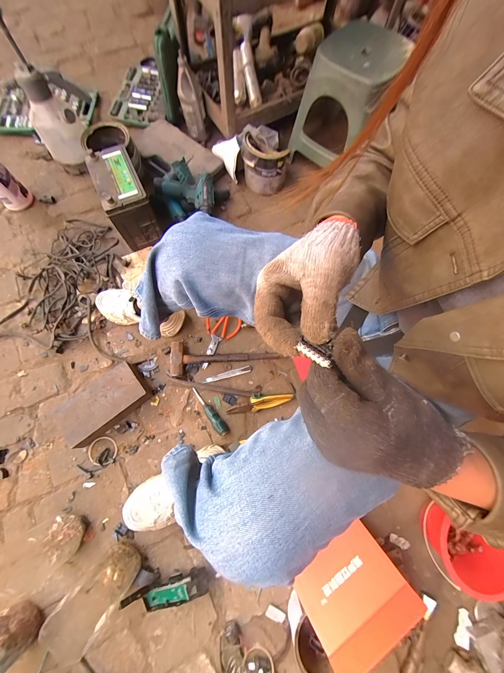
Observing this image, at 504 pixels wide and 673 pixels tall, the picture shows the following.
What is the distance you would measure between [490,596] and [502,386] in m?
0.676

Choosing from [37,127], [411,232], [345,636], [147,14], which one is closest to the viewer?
[411,232]

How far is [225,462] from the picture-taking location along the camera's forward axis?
304 millimetres

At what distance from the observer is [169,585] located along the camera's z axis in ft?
1.899

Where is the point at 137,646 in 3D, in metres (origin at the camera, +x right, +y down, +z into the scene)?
(-0.257, 0.693, 0.569)

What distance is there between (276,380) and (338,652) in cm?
55.1

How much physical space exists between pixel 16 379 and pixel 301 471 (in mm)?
833

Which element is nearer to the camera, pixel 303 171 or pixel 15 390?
pixel 15 390

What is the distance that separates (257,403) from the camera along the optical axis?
70.6 cm

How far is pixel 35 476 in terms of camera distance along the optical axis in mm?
656

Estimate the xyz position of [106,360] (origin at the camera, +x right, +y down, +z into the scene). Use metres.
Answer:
(-0.423, 0.072, 0.746)

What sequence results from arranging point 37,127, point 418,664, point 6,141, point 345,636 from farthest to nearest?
point 6,141
point 37,127
point 418,664
point 345,636

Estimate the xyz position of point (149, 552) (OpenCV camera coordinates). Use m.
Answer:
(-0.250, 0.528, 0.622)

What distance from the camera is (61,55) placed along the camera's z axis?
86.3 cm

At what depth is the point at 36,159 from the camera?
2.768 ft

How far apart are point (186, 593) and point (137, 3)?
1.997m

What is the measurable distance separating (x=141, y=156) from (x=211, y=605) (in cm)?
128.7

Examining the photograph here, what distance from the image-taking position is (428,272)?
25.3 centimetres

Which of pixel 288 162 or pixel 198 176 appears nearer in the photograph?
pixel 198 176

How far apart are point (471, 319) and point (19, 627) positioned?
0.953 metres

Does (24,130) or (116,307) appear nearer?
(116,307)

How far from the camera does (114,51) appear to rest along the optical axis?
0.951 m

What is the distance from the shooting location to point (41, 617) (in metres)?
0.564
